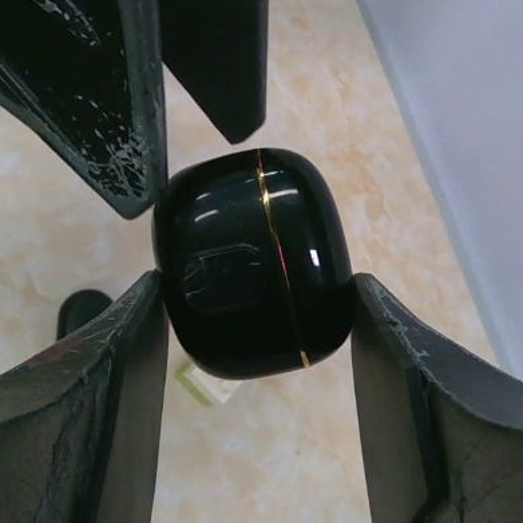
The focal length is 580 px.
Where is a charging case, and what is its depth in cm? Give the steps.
Pixel: (254, 262)
Endpoints: (230, 155), (276, 372)
Span in pixels = sqrt((276 - 230)^2 + (372 - 155)^2) = 222 px
Real span: about 5.1 cm
Distance = focal length * real span / span in pixels = 580 * 5.1 / 222 = 13.3 cm
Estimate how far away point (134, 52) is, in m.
0.11
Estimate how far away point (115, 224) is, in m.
0.43
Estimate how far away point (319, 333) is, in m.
0.13
